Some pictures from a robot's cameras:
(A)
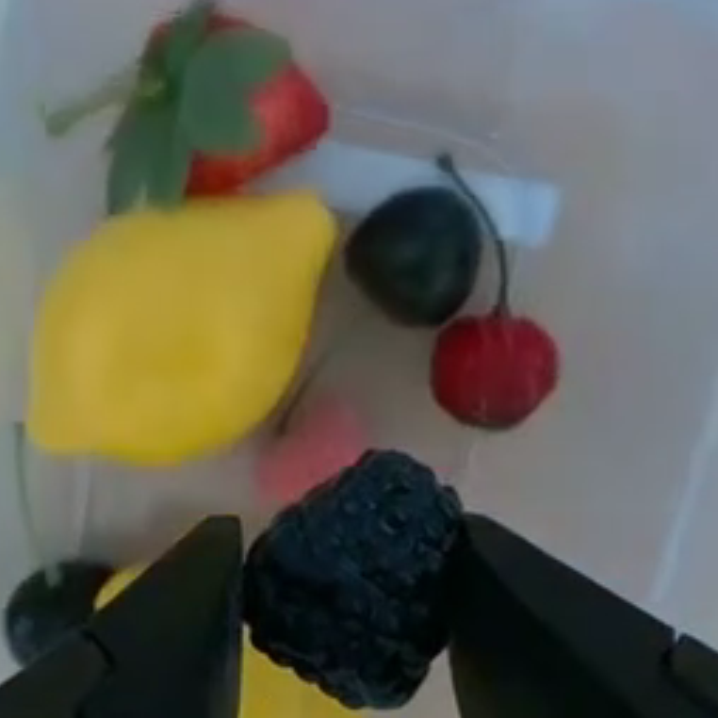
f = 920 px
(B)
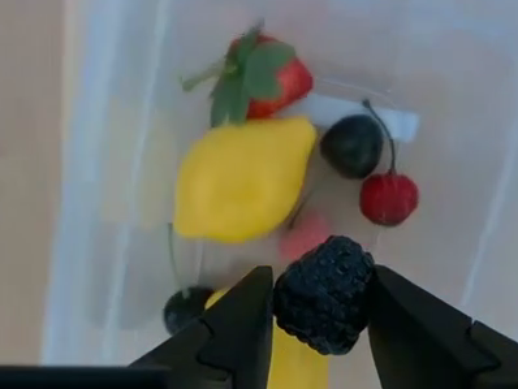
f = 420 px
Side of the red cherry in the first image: right.
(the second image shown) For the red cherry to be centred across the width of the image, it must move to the left.
